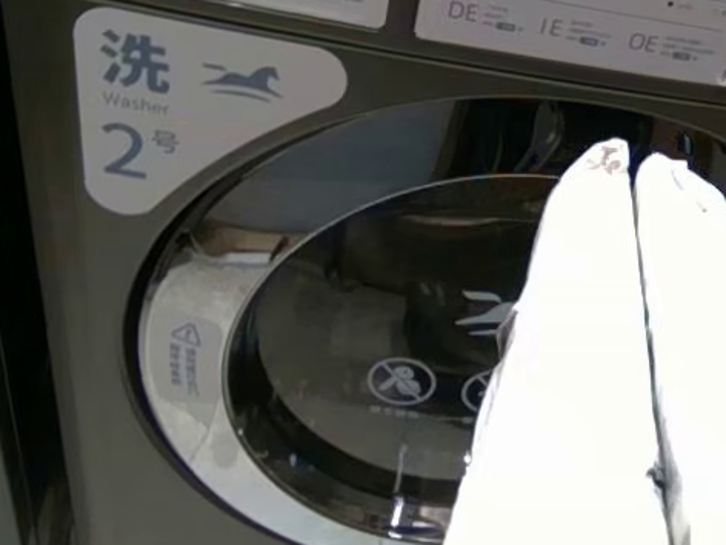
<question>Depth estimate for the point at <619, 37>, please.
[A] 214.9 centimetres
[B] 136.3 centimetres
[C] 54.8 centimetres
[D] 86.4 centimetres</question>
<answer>C</answer>
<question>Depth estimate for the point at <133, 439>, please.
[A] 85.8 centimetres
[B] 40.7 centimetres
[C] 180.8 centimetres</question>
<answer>A</answer>
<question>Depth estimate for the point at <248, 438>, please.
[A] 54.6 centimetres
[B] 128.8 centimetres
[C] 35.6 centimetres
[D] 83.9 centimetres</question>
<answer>D</answer>
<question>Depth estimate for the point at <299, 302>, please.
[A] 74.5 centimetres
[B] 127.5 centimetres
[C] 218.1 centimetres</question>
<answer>A</answer>
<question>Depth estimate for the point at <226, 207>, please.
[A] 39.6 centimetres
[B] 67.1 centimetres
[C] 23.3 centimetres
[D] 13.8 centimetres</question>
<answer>B</answer>
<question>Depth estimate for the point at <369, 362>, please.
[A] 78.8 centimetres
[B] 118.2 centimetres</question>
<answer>A</answer>
